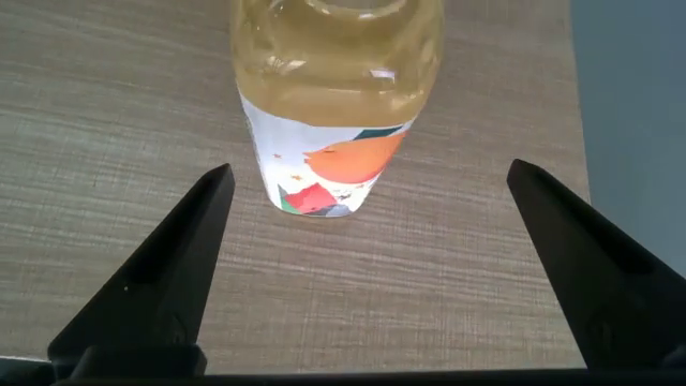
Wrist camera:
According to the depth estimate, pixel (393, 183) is 8.9 inches from the camera.
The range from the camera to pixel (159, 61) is 9.0 inches.
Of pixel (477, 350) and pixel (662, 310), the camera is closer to pixel (662, 310).
